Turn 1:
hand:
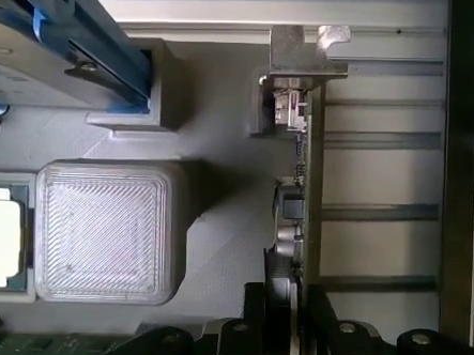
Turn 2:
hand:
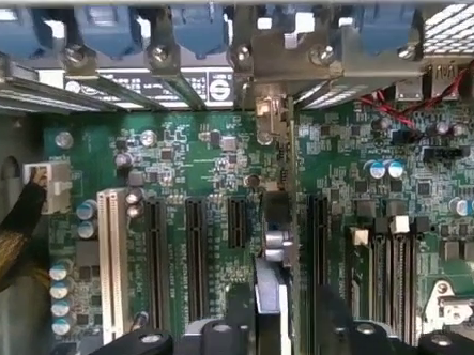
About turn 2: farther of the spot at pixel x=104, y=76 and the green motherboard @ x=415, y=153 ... green motherboard @ x=415, y=153
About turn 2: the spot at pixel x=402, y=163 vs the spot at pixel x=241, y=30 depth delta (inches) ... 4
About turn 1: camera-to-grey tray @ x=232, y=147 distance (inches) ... 9
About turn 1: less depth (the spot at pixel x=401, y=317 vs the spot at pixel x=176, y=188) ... spot at pixel x=176, y=188
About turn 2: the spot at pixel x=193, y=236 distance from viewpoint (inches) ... 8
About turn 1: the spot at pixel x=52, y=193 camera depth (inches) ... 3
